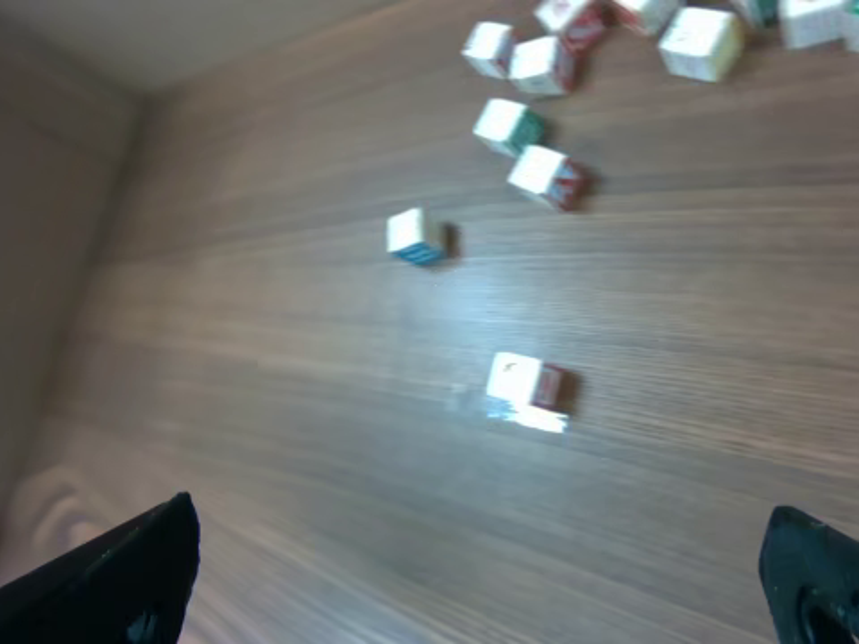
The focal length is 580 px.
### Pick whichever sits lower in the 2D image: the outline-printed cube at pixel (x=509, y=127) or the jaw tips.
the jaw tips

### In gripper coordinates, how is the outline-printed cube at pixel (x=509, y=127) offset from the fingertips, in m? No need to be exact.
right 0.02 metres, up 0.02 metres, forward 0.36 metres

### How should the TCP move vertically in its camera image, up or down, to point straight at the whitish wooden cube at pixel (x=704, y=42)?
up

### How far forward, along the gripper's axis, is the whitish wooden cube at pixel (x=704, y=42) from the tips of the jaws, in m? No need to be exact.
0.31 metres

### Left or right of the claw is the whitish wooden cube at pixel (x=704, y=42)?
right

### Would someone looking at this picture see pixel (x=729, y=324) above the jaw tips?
yes

